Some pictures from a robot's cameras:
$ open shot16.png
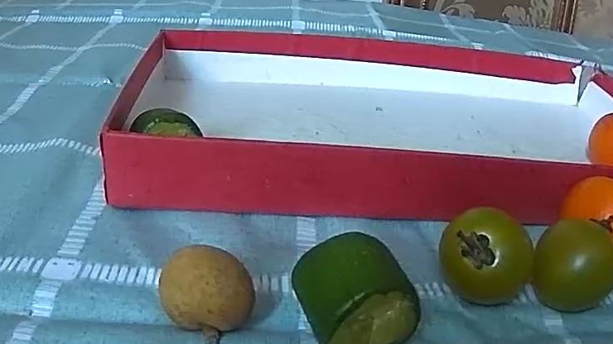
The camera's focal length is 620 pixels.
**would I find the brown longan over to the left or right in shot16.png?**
Left.

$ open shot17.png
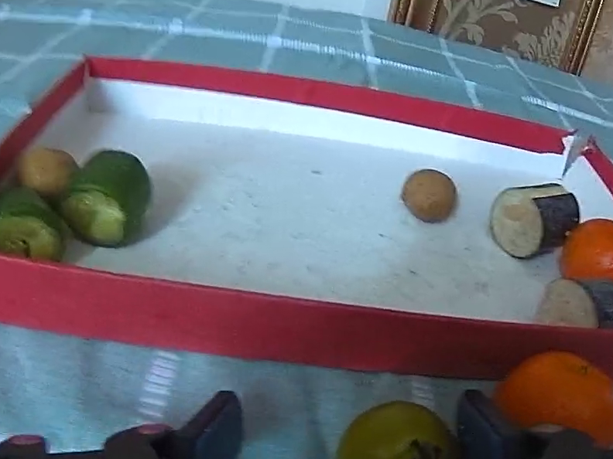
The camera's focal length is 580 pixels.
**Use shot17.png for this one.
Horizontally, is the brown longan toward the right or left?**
Right.

